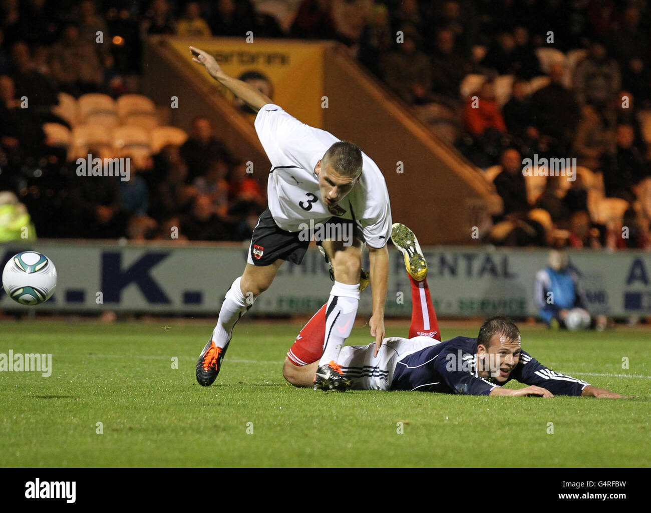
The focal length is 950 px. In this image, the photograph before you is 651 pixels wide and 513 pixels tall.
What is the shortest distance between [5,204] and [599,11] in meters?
12.4

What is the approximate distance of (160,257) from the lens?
43.1 ft

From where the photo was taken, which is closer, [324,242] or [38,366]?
[324,242]

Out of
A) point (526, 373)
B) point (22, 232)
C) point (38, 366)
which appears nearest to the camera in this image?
point (526, 373)

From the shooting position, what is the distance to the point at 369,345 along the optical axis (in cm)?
604

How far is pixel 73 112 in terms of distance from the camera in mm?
15156

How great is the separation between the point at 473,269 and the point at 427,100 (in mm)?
4108

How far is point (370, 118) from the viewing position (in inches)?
611

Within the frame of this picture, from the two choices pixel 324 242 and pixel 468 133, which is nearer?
pixel 324 242

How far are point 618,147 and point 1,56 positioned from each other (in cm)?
1071

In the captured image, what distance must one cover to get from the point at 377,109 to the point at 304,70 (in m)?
1.40

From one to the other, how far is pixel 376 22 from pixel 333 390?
12.2 meters

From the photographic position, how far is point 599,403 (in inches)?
213

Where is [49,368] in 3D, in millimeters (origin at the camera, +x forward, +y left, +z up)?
(7363, 2138, -872)

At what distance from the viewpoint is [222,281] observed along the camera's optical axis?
43.2 ft

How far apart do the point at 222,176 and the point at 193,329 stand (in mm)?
2678

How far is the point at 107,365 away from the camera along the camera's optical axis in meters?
7.71

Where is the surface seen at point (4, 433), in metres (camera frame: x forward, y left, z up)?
(4.29, 1.45, -0.80)

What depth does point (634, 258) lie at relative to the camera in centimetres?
1429

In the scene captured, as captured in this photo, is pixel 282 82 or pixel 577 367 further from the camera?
pixel 282 82

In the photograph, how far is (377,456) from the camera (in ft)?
12.7

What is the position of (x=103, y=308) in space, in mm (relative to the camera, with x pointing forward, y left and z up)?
(13023, 3046, -718)

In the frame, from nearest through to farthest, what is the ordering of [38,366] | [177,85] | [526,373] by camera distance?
[526,373], [38,366], [177,85]
